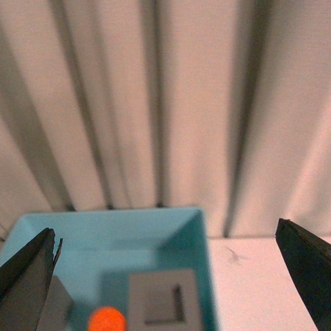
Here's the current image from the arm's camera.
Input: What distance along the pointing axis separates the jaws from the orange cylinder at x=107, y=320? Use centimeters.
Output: That'd be 11.9 centimeters.
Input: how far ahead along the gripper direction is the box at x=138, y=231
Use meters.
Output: 0.275 meters along the approach axis.
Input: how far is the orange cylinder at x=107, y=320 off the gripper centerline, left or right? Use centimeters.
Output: Maybe 3.9 centimeters to the left.
